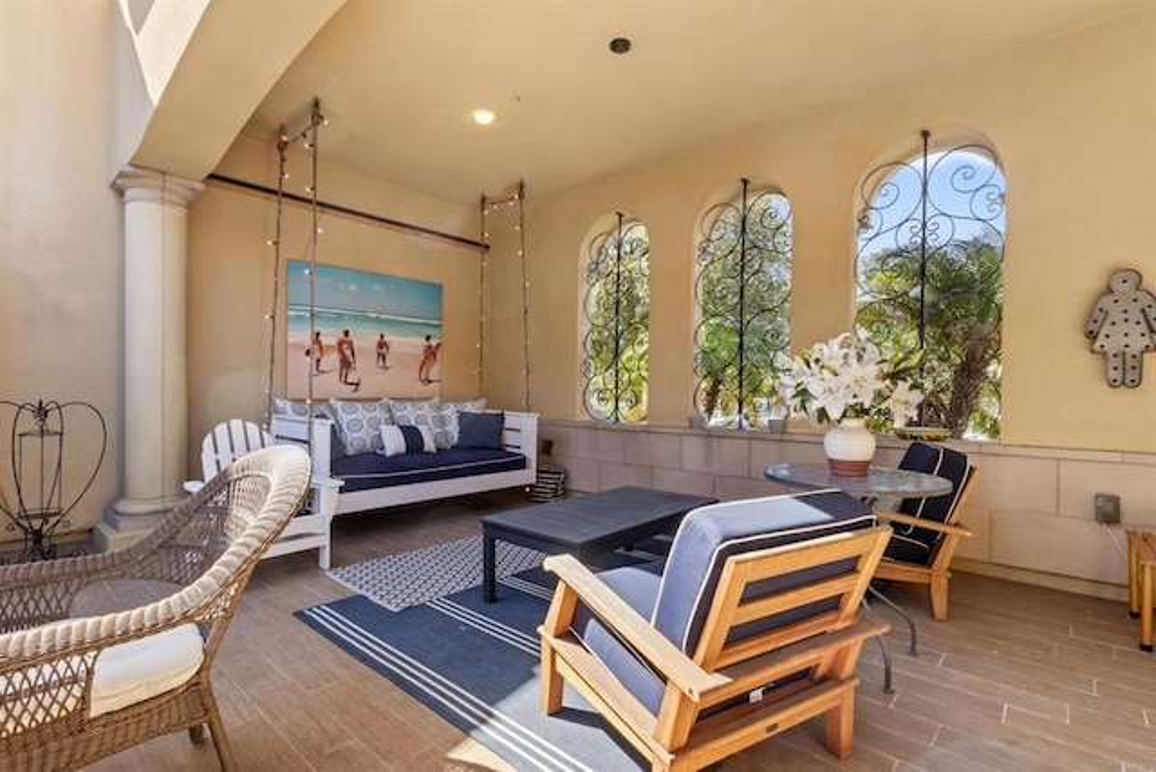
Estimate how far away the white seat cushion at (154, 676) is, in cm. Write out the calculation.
Edge pixels: (91, 685), (203, 651)
Actual span ≈ 27.8 cm
Apparent span = √((203 - 91)² + (685 - 651)²) = 117 px
Focal length ≈ 570 px
Depth = focal length × actual span / apparent span = 570 × 27.8 / 117 = 135.4 cm
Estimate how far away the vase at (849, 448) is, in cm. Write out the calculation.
Edge pixels: (849, 418), (849, 477)
Actual span ≈ 27.2 cm
Apparent span = 477 - 418 = 59 px
Depth = focal length × actual span / apparent span = 570 × 27.2 / 59 = 262.8 cm
